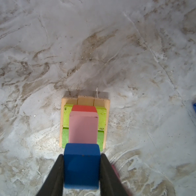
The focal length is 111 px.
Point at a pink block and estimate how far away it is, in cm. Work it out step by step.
Location: (83, 128)
Endpoints: (69, 126), (97, 128)
Span in pixels = sqrt((97 - 69)^2 + (128 - 126)^2) = 28 px
Real span: about 2.8 cm
Depth = focal length * real span / span in pixels = 111 * 2.8 / 28 = 11.1 cm
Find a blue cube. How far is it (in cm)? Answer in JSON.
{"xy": [81, 169], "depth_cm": 8.6}
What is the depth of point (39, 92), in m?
0.182
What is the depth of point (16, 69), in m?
0.177
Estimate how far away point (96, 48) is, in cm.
17.0
